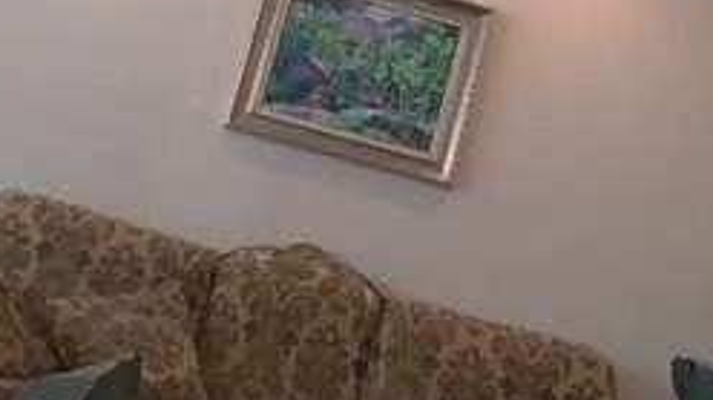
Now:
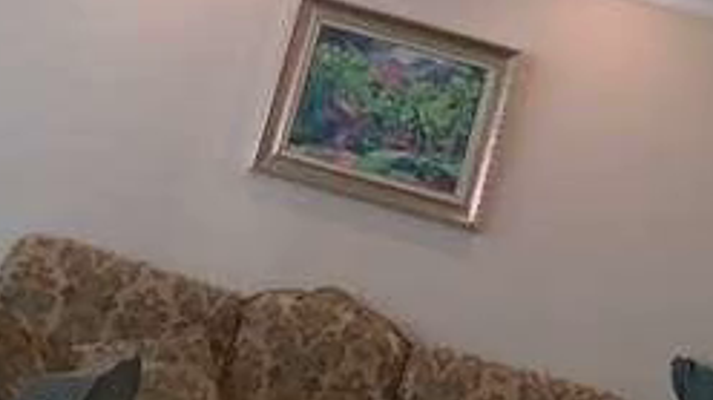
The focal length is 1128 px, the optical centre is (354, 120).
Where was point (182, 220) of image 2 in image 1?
[157, 177]
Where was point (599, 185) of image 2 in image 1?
[572, 142]
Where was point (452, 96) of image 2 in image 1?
[427, 54]
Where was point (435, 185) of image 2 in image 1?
[410, 143]
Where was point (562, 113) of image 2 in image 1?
[535, 71]
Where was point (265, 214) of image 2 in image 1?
[240, 171]
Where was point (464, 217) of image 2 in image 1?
[438, 174]
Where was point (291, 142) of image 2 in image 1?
[266, 100]
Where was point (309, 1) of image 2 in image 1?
out of view
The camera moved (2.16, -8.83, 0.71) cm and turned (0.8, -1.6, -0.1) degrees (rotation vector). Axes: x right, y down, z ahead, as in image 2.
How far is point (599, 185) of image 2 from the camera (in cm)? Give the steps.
Same point in image 1: (572, 142)
Lens distortion: small
Corrected for the turn = (572, 142) rotated by (-0.8, 1.6, 0.1) degrees = (605, 158)
Parallax in y = 158 - 185 = -27 px
Pixels from centre = 158 - 120 = 38 px
Depth = (focal length * move down - pixels from centre * move ahead) / parallax = (1128 * (-8.83) - 38 * 0.71) / (-27) = (-9960.24 - 26.98) / (-27) = -9987.22 / (-27) = 369.9 cm
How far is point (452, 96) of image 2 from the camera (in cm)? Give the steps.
Same point in image 1: (427, 54)
Lens distortion: small
Corrected for the turn = (427, 54) rotated by (-0.8, 1.6, 0.1) degrees = (459, 70)
Parallax in y = 70 - 96 = -26 px
Pixels from centre = 70 - 120 = -50 px
Depth = (focal length * move down - pixels from centre * move ahead) / parallax = (1128 * (-8.83) - (-50) * 0.71) / (-26) = (-9960.24 - (-35.5)) / (-26) = -9924.74 / (-26) = 381.7 cm
